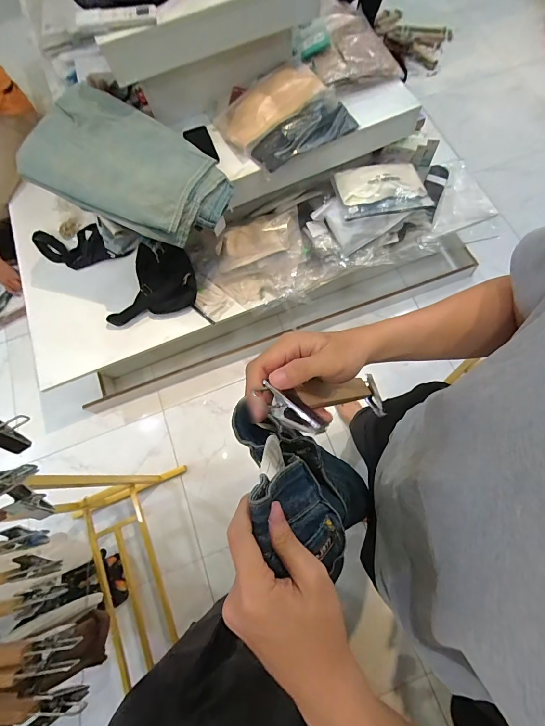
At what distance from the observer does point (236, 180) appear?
1.148 m

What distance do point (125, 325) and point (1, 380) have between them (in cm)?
81.2

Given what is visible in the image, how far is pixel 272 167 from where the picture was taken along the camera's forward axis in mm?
1111

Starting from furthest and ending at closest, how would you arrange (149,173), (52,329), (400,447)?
1. (52,329)
2. (149,173)
3. (400,447)

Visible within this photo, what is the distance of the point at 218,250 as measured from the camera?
1294 mm

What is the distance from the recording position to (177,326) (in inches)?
51.88

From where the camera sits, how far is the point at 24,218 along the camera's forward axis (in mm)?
1483

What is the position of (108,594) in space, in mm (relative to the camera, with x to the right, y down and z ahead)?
(-520, 751, 1184)

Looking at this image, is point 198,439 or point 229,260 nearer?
point 229,260

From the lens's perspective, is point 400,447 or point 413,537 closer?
point 413,537

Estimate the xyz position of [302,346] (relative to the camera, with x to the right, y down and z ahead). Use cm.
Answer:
(2.7, -1.3, 29.6)

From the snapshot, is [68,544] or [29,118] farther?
[29,118]

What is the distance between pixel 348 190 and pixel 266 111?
1.132 ft

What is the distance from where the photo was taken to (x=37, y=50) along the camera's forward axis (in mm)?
1389

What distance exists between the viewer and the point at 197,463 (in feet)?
4.556

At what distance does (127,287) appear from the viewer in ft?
4.393

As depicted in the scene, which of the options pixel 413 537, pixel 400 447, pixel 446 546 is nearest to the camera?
pixel 446 546

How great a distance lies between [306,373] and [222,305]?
3.465 feet

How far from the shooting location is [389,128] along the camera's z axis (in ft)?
3.749

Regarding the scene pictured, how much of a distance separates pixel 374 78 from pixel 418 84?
45.08 inches

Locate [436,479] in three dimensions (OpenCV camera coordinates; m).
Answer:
(0.158, 0.112, 0.321)

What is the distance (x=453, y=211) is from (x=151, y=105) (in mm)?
1059

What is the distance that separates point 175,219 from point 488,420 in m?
0.995
